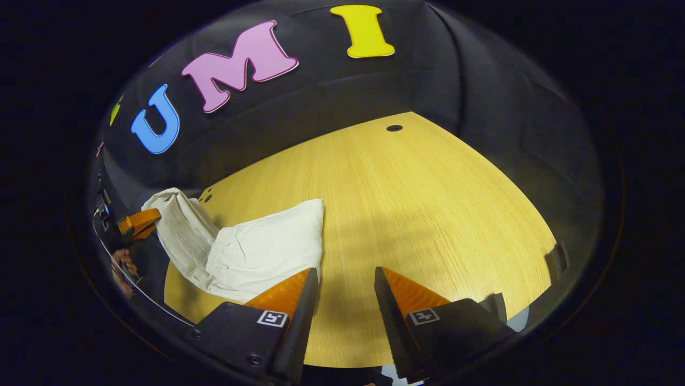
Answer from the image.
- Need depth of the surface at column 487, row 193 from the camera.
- approx. 243 millimeters
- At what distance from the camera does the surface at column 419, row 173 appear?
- approx. 346 millimeters
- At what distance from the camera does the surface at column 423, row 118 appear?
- approx. 546 millimeters
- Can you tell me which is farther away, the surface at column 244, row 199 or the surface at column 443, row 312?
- the surface at column 244, row 199
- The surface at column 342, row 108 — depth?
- approx. 567 millimeters
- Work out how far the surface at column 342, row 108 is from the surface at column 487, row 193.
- approx. 565 millimeters
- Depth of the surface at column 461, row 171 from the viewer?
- approx. 308 millimeters
